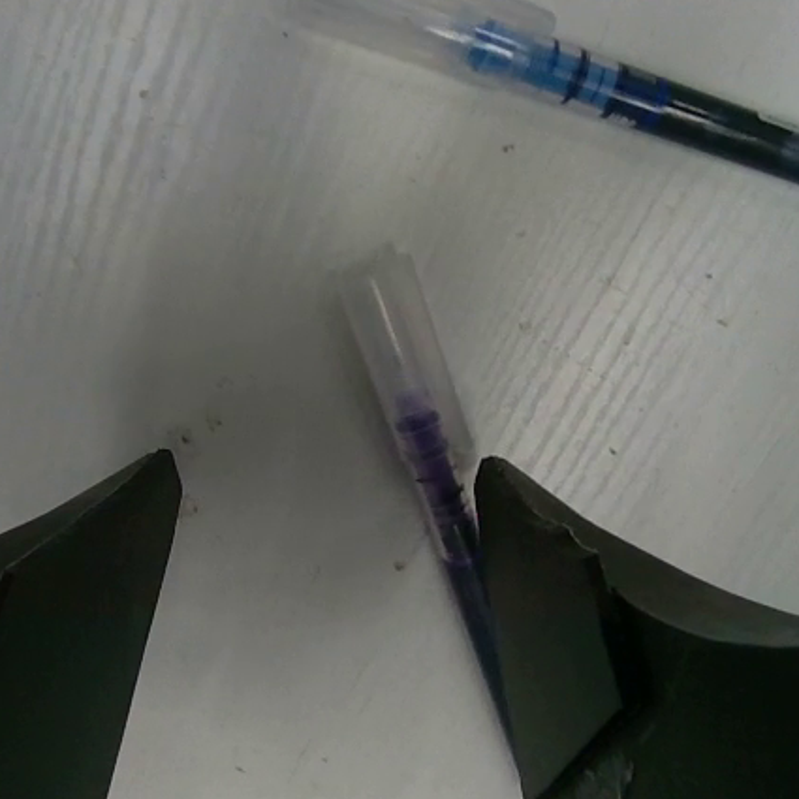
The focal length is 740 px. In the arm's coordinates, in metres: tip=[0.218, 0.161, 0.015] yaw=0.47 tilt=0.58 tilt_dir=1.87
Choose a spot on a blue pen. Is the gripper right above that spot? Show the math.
Blue pen: at (619, 87)
Where the gripper would land: (323, 463)
Error right in the picture ~ 0.052 m
Error up in the picture ~ 0.072 m
Picture right, in the arm's axes = (cos(yaw), sin(yaw)) = (cos(0.47), sin(0.47)) = (0.892, 0.453)
Picture up, in the arm's axes = (-sin(yaw), cos(yaw)) = (-0.453, 0.892)
Move = error right * picture right + error up * picture up = 0.052 * (0.892, 0.453) + 0.072 * (-0.453, 0.892) = (0.014, 0.088) m
Target = tip + move = (0.218, 0.161) + (0.014, 0.088) = (0.232, 0.249) m
Distance to move = sqrt(0.014**2 + 0.088**2) = 0.089 m
Lined up (within 0.02 m)? 0.089 >= 0.02, so no
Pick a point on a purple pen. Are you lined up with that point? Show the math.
Purple pen: at (422, 416)
Where the gripper would land: (323, 463)
Error right in the picture ~ 0.021 m
Error up in the picture ~ 0.010 m
Picture right, in the arm's axes = (cos(yaw), sin(yaw)) = (cos(0.47), sin(0.47)) = (0.892, 0.453)
Picture up, in the arm's axes = (-sin(yaw), cos(yaw)) = (-0.453, 0.892)
Move = error right * picture right + error up * picture up = 0.021 * (0.892, 0.453) + 0.010 * (-0.453, 0.892) = (0.014, 0.018) m
Target = tip + move = (0.218, 0.161) + (0.014, 0.018) = (0.232, 0.179) m
Distance to move = sqrt(0.014**2 + 0.018**2) = 0.023 m
Lined up (within 0.02 m)? 0.023 >= 0.02, so no
